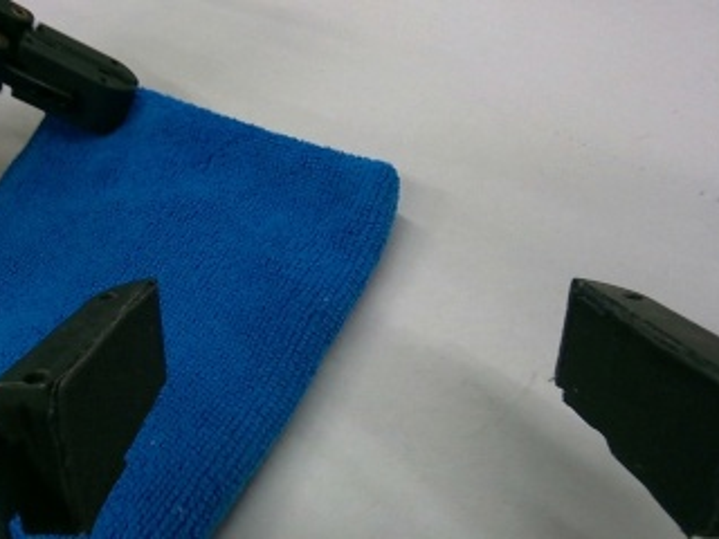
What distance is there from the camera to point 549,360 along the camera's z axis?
13.5 centimetres

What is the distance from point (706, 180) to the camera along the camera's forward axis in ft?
0.518

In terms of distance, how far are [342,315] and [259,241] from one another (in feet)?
0.128

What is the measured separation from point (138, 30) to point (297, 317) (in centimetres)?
22.2

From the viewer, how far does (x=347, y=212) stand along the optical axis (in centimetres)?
15.8

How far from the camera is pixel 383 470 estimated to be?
125 mm

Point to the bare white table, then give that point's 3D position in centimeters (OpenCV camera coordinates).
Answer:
(571, 133), at (7.3, -4.7, 17.6)

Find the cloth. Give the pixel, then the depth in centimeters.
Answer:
(212,236), 16.2 centimeters

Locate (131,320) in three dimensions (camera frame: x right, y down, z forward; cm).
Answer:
(-3.8, 0.8, 7.9)

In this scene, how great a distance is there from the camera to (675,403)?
0.070m

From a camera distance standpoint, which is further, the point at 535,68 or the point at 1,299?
the point at 535,68

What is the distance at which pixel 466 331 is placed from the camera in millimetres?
142

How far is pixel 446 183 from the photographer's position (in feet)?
0.565

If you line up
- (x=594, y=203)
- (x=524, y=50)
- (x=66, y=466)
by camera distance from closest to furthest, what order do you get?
(x=66, y=466) < (x=594, y=203) < (x=524, y=50)

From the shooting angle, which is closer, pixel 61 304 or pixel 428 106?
pixel 61 304

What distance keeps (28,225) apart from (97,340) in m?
0.147

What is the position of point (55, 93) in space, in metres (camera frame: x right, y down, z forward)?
(-0.119, -0.069, 0.180)

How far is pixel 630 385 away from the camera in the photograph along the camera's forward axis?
3.06 inches
